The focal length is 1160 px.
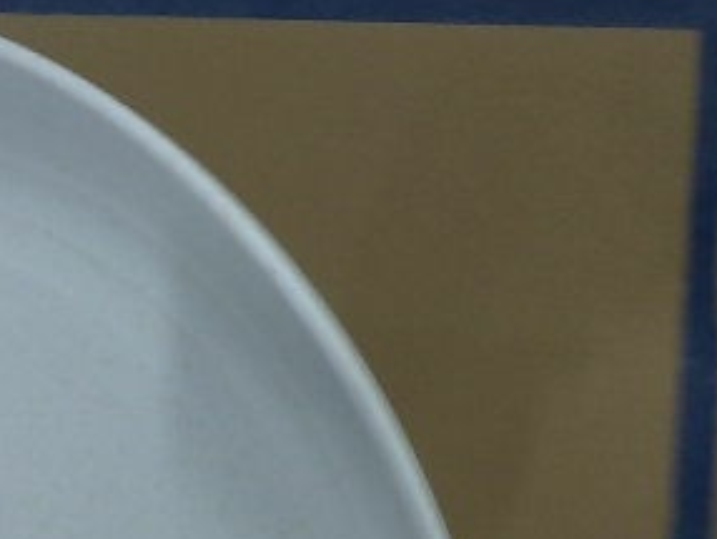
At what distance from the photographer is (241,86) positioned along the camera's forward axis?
0.298m

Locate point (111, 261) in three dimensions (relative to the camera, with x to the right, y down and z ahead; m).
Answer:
(-0.037, -0.001, 0.177)

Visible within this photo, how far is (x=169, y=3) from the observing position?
11.95 inches

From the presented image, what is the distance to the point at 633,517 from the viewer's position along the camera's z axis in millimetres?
277

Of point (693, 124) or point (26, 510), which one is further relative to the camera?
point (693, 124)

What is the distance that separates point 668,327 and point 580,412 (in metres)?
0.030

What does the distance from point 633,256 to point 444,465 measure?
0.231 ft

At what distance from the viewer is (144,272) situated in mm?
175

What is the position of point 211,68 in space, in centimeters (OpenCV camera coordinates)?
(-3.8, -5.2, 30.1)

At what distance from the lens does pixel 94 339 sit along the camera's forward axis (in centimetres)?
17.8

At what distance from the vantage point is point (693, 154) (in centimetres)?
26.2

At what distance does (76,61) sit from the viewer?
1.031 feet

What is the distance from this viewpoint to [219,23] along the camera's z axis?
29.9cm

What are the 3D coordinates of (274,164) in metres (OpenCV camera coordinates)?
(-0.022, -0.027, 0.298)

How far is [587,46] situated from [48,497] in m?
0.159

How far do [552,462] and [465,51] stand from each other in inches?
4.00

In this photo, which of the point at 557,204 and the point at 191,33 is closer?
the point at 557,204

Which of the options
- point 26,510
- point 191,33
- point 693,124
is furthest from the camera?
point 191,33

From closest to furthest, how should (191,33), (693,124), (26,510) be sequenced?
(26,510) → (693,124) → (191,33)

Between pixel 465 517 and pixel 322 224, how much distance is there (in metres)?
0.081

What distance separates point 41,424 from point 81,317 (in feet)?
0.060

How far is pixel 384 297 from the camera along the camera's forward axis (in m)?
0.291
